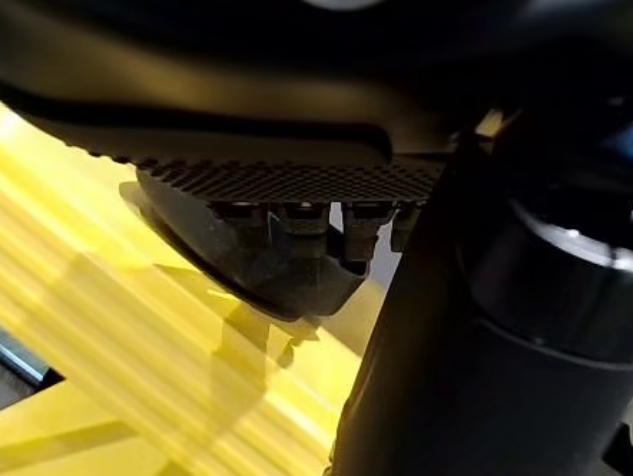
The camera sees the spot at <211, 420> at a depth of 0.127 m.
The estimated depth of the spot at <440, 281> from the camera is 0.058 m.
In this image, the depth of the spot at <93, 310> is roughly 0.131 m.
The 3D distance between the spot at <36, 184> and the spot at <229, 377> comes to 0.085 m.
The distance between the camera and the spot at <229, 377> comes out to 0.125 m.
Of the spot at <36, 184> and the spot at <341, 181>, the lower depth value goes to the spot at <341, 181>.
